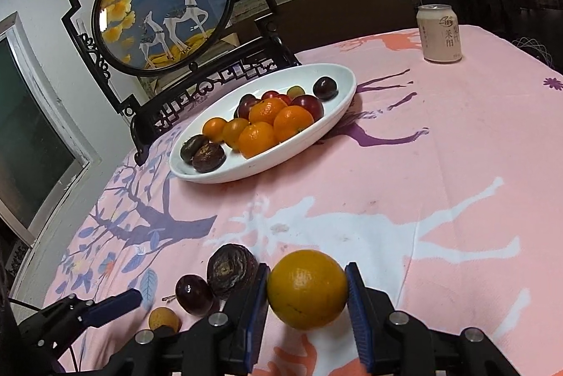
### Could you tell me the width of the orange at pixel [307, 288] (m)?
Approximately 0.035 m.

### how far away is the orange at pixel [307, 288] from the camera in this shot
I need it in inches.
Maybe 3.9 in.

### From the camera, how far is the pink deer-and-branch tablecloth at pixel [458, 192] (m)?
Maybe 0.159 m.

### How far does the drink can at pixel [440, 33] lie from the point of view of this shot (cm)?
It's roughly 27.0 cm from the lens.

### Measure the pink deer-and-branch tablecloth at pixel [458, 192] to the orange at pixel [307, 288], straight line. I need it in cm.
It comes to 12.9 cm.

